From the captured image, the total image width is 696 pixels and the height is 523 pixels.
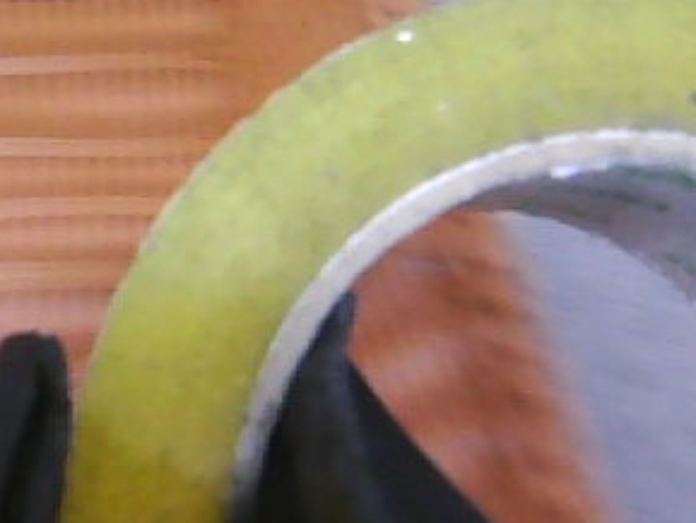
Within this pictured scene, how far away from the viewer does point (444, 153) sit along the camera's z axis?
105 mm

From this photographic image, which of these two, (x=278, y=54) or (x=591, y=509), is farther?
(x=278, y=54)

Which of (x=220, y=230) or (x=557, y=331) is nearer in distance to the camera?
(x=220, y=230)

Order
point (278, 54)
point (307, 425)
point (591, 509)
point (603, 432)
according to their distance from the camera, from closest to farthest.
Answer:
point (307, 425)
point (591, 509)
point (278, 54)
point (603, 432)

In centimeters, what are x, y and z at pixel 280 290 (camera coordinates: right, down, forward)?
(-0.6, 0.3, 10.3)

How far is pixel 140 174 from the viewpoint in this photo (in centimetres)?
30.7

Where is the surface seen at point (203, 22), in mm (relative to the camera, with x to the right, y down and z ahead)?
(-41, -68, 332)

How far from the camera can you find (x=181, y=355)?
0.335 ft

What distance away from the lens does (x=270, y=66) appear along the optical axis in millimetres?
307

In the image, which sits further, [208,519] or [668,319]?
[668,319]

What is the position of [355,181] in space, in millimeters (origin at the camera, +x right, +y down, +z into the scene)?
(1, -7, 104)

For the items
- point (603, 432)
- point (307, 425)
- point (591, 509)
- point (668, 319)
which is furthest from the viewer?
point (668, 319)

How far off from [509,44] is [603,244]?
0.256m

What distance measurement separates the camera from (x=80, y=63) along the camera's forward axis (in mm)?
316

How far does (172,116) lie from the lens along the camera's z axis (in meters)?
0.318

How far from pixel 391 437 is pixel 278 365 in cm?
1.2

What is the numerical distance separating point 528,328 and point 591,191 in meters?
0.137

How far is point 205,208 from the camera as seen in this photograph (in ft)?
0.337

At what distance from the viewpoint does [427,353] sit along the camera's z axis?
0.262 m

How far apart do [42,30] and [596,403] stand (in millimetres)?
181

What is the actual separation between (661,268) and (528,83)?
2.30 inches

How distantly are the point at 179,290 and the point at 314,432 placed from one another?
0.67 inches

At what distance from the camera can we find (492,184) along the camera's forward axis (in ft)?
0.348
